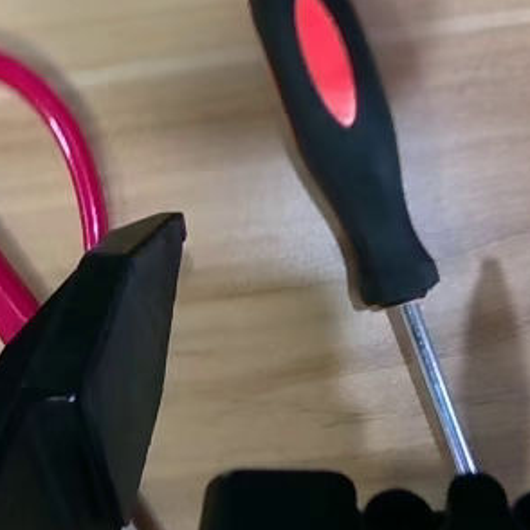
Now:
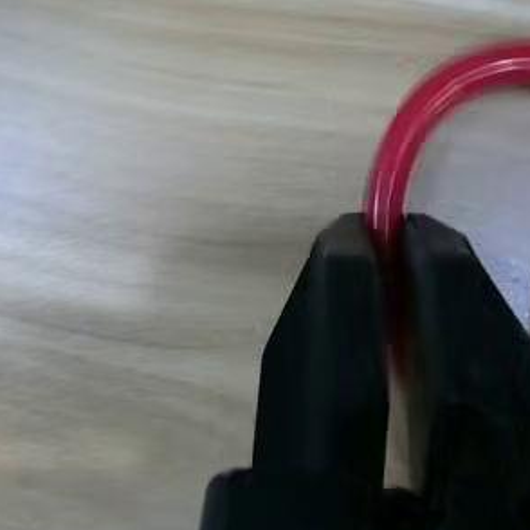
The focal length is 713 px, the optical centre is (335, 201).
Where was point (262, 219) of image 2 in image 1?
out of view
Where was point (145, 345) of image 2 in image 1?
out of view
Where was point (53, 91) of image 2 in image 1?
out of view
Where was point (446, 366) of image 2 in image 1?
on the gripper
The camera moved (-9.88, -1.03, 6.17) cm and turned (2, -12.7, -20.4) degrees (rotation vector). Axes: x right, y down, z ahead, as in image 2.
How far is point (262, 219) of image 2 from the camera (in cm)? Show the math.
In image 1: out of view, so can't triangulate
Estimated depth ≈ 12.7 cm
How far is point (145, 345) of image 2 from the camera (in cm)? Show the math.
In image 1: out of view, so can't triangulate
Estimated depth ≈ 12.5 cm
